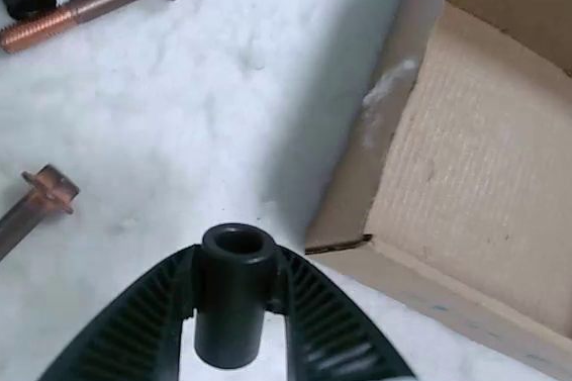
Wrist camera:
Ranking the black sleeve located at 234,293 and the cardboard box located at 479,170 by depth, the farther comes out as the cardboard box.
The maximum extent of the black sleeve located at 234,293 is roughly 0.041 m.
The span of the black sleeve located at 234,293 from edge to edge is 0.020 m.
